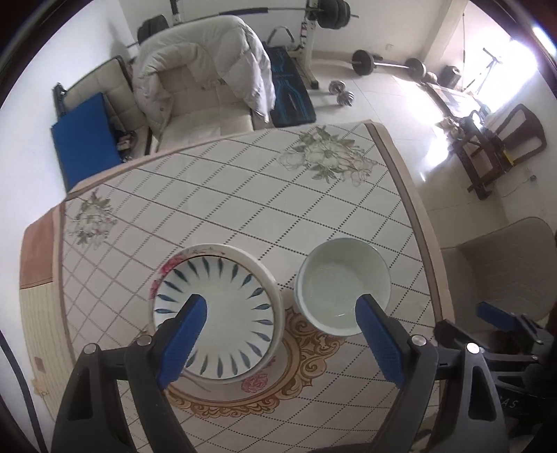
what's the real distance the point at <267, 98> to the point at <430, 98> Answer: 2067 millimeters
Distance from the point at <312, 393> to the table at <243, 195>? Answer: 356 millimeters
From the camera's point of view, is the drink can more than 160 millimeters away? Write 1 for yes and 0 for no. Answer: I don't see any drink can in this image.
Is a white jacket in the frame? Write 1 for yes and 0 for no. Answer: 1
